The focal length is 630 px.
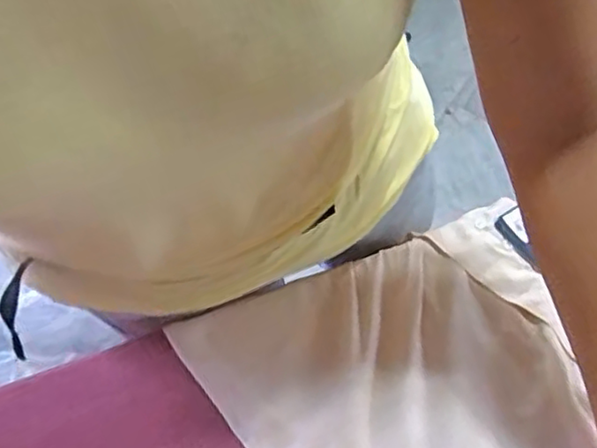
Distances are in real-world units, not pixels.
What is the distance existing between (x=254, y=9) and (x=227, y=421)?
373 mm

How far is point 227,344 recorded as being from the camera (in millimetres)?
566

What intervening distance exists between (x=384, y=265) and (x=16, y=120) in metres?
0.361

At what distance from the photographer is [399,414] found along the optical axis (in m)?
0.496

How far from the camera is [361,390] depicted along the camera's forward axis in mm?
512

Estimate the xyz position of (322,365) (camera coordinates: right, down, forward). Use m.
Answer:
(0.025, 0.116, 0.535)

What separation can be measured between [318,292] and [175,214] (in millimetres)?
229

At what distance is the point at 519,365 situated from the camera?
491 mm

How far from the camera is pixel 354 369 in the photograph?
0.523 metres

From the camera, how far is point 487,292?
1.706 feet

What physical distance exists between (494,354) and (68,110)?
378mm

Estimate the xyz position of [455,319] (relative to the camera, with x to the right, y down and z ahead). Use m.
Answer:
(0.133, 0.080, 0.516)

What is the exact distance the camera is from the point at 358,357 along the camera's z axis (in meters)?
0.526

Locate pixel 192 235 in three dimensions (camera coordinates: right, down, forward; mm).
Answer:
(-57, 6, 395)

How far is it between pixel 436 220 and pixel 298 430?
25.2cm

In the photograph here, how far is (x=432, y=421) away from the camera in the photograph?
0.487m

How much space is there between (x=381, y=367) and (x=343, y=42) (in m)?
0.322

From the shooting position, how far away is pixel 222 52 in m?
0.252
